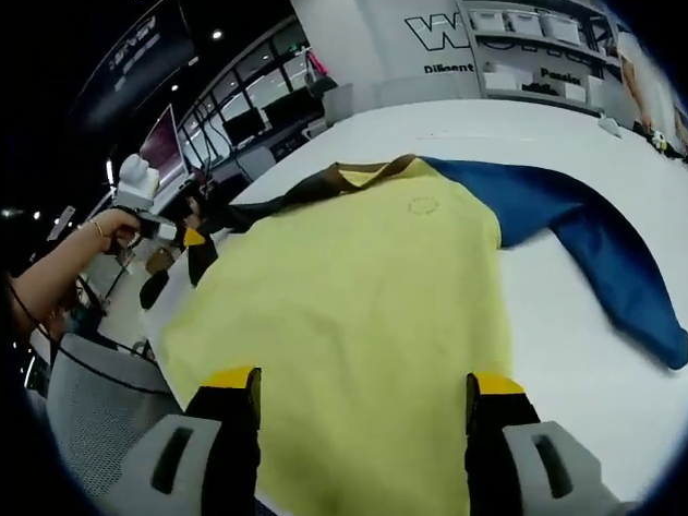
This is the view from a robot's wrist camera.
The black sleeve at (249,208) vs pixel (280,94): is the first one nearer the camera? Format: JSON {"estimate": true}
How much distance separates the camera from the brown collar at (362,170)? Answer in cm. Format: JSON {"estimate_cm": 31.5}
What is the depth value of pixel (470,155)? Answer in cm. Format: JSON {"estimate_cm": 29.7}
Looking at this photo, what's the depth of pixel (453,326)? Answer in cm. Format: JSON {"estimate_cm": 13.3}
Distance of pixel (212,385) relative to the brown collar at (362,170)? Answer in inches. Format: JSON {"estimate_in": 12.2}
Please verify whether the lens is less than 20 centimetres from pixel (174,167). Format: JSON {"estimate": false}
